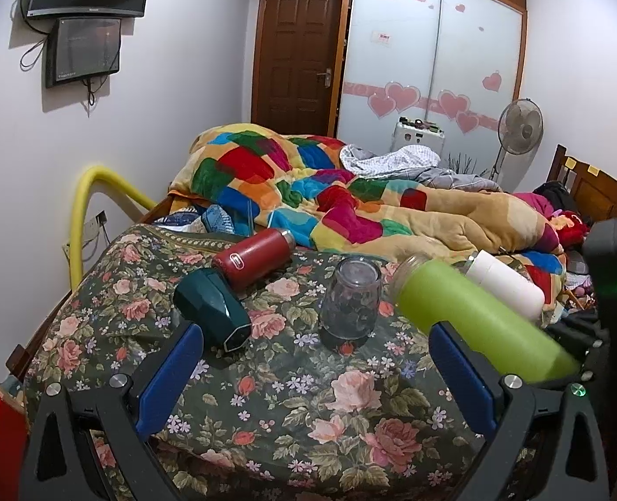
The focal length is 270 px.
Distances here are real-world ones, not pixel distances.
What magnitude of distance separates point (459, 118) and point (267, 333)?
2234 millimetres

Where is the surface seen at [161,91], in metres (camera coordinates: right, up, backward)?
(-0.911, 0.970, -1.278)

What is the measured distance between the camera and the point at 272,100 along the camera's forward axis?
8.193 ft

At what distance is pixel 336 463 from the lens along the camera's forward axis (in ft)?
0.650

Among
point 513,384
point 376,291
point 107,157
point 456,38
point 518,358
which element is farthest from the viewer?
point 456,38

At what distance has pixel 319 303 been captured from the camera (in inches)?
14.36

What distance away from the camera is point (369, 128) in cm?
197.5

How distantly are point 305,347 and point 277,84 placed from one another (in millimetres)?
2782

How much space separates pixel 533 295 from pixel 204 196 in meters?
0.811

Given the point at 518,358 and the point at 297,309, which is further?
the point at 297,309

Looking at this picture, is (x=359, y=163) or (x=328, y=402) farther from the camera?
(x=359, y=163)

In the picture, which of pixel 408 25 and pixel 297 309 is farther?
pixel 408 25

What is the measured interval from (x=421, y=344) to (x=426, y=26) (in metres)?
2.265

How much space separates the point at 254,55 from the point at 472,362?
3.022m

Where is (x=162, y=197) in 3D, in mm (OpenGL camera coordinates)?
(-968, 351, -1590)

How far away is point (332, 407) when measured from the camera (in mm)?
248

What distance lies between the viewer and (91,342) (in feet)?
0.985

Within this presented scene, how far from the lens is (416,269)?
0.705 ft

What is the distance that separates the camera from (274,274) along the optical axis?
0.406 meters

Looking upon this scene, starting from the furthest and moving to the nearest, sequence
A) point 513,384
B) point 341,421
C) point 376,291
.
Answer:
point 376,291 → point 341,421 → point 513,384

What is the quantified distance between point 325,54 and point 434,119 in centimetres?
124.8

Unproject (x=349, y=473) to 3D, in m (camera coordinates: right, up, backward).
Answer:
(0.037, -0.211, -0.190)

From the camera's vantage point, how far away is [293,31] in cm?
203.8
